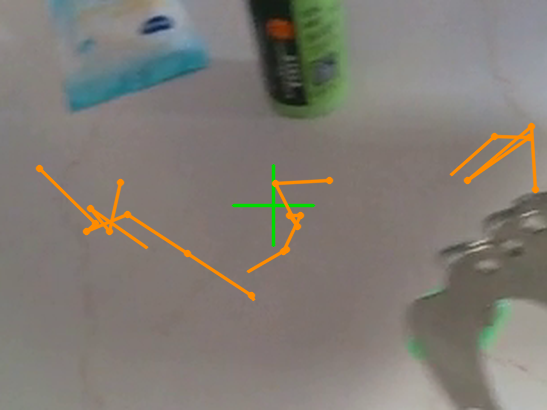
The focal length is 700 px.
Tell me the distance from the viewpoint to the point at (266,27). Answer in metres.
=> 0.374
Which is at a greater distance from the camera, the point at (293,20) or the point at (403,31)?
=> point at (403,31)
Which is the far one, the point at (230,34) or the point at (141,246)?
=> point at (230,34)
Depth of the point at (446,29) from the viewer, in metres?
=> 0.451
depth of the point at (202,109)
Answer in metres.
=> 0.437
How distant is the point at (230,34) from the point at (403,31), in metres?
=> 0.115
